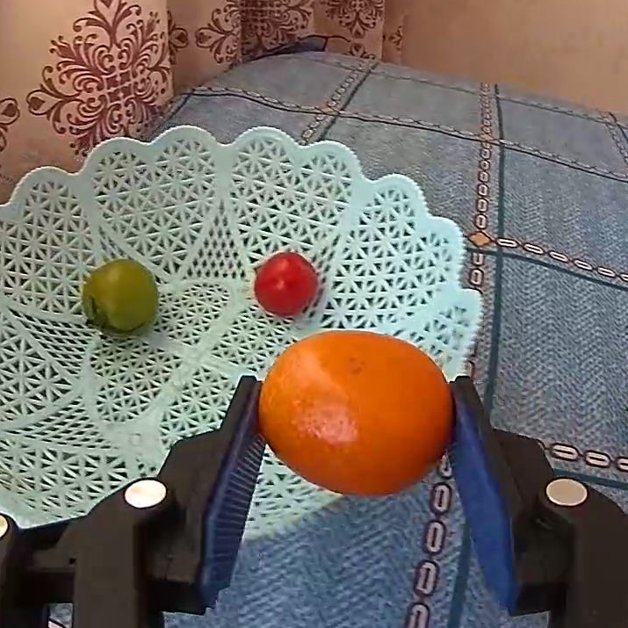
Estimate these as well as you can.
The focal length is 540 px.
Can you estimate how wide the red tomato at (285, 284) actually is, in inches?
That'd be about 1.2in.

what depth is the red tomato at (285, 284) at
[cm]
The red tomato at (285, 284) sits about 23.7cm away.

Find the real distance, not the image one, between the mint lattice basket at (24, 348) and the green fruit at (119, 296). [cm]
~5.1cm

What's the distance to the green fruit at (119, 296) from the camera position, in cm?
Close to 21.1cm.

